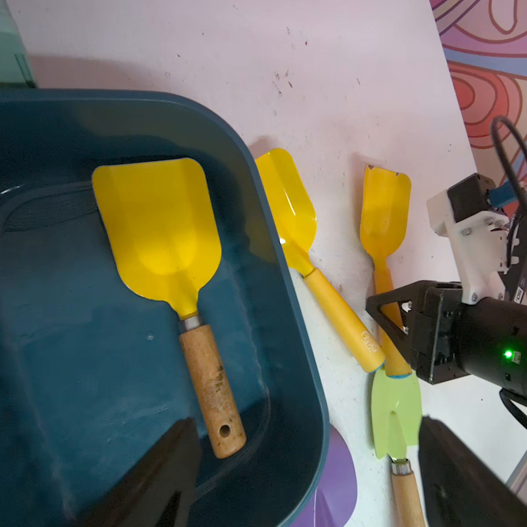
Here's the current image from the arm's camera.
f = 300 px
1. If the photo were flipped horizontally, which side would the narrow all-yellow shovel located at <384, 211> be on, left or right?
left
2. Suppose a hand presses on the camera-view right side of the wooden handle located at <212, 386> and shoves it sideways; will the wooden handle located at <212, 386> go toward the gripper or away from the gripper?
away from the gripper
3. In top-left-origin pixel coordinates, is the y of the wooden handle located at <212, 386> minus the y of the narrow all-yellow shovel located at <384, 211> negative or positive?
positive
4. Compared with the narrow all-yellow shovel located at <384, 211>, does the wooden handle located at <212, 386> have more room between it and the photo's top edge?
yes
5. If the gripper traveled in a straight line from the camera to each object, which trip would be shorter, the wooden handle located at <212, 386> or the narrow all-yellow shovel located at <384, 211>?
the wooden handle
6. To get the wooden handle located at <212, 386> closer to the gripper, should someone slide it right or left in the camera image?
right
